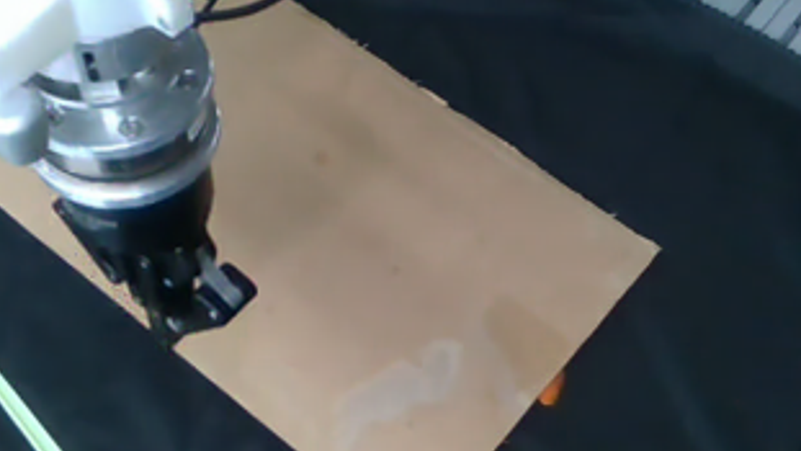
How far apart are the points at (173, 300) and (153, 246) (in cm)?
8.5
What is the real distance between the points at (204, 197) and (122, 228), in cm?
4.3
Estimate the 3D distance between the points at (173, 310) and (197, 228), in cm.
8.1
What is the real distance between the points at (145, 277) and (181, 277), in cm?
2.0
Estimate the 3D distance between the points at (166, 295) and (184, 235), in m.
0.065
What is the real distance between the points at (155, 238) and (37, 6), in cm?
14.5
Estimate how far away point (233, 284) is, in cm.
59.2
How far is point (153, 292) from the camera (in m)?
0.611
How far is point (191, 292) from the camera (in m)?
0.641
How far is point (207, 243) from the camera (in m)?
0.584
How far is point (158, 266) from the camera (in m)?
0.597
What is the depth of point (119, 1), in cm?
44.6
